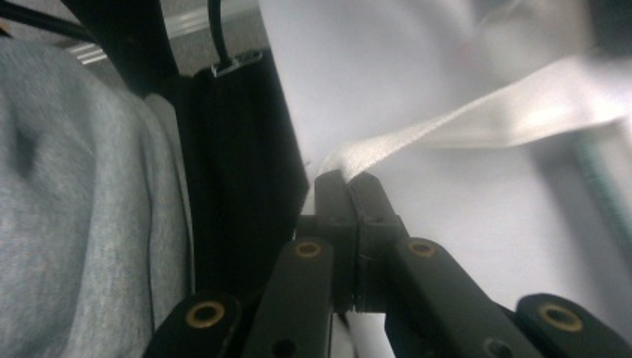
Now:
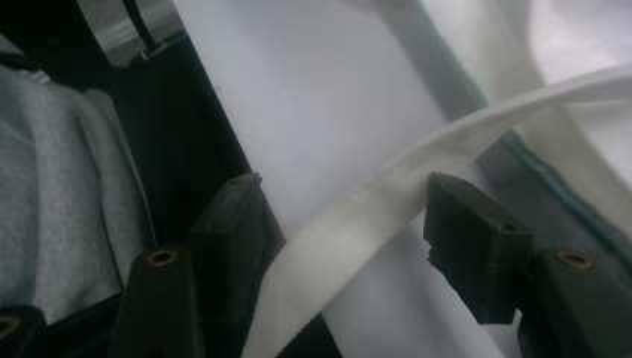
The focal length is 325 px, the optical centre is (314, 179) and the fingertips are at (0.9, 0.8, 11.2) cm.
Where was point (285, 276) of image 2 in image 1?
out of view
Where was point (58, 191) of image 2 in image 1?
[111, 229]
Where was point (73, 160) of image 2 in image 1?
[131, 191]
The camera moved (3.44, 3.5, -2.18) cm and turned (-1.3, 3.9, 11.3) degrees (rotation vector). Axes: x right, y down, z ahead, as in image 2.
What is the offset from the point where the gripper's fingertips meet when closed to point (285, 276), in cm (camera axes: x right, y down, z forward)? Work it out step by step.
In image 1: out of view, so can't triangulate
Depth ~ 10.3 cm
Right of the camera = (x - centre x) * depth / focal length = (285 - 314) * 10.3 / 325 = -0.9 cm
Down from the camera = (y - centre y) * depth / focal length = (276 - 179) * 10.3 / 325 = 3.1 cm
From the fingertips = (right, down, depth) - fingertips = (-0.9, 3.1, 10.3) - (0.9, 0.8, 11.2) = (-1.8, 2.3, -0.9) cm
If I closed now, would that point be between the fingertips? no
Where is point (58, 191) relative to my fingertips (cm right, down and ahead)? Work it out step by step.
In image 1: (111, 229)
Lens distortion: small
Corrected for the turn = (111, 229) rotated by (1.3, -3.9, -11.3) degrees = (94, 266)
Parallax in y = 266 - 191 = 75 px
Pixels from centre = 266 - 179 = 87 px
Depth = (focal length * move down - pixels from centre * move ahead) / parallax = (325 * 3.5 - 87 * (-2.18)) / 75 = (1137.5 - (-189.66)) / 75 = 1327.16 / 75 = 17.7 cm
Right of the camera ~ -14.1 cm
Down from the camera ~ 0.7 cm
From the fingertips = (right, down, depth) - fingertips = (-14.1, 0.7, 17.7) - (0.9, 0.8, 11.2) = (-15.0, -0.1, 6.5) cm
If I closed now, would that point be between the fingertips? no
